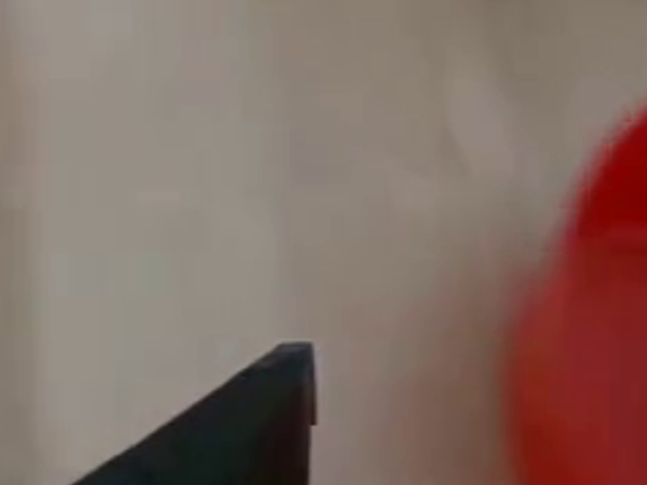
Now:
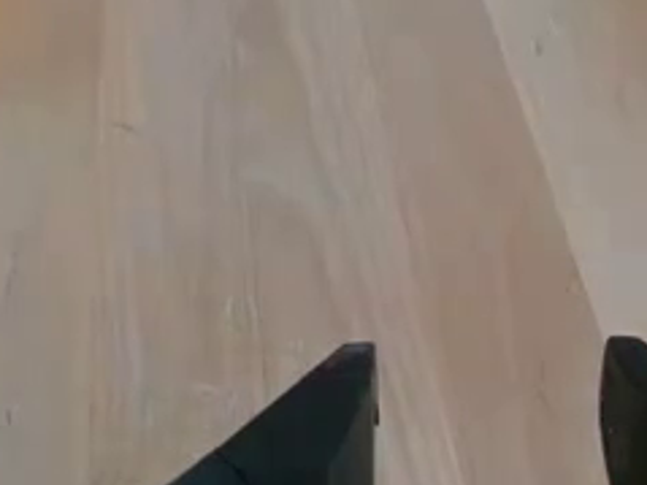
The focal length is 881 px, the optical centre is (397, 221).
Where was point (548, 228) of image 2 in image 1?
[7, 208]
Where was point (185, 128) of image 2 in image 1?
out of view
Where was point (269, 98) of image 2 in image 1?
out of view
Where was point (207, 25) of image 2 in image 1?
out of view
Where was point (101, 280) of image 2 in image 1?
out of view
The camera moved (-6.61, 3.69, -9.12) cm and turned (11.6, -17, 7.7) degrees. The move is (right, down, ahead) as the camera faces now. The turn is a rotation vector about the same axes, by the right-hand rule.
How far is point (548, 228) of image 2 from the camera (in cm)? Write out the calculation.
In image 1: (7, 208)
Lens distortion: small
Without the rotation = (7, 208) rotated by (-11.6, 17, -7.7) degrees = (299, 416)
Shift in x = 299 - 548 = -249 px
Pixels from centre = 299 - 397 = -98 px
Depth = (focal length * move right - pixels from centre * move ahead) / shift = (881 * (-6.61) - (-98) * (-9.12)) / (-249) = (-5823.41 - 893.76) / (-249) = -6717.17 / (-249) = 27.0 cm
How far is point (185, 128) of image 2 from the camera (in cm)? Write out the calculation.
In image 1: out of view, so can't triangulate
Depth ≈ 28.9 cm
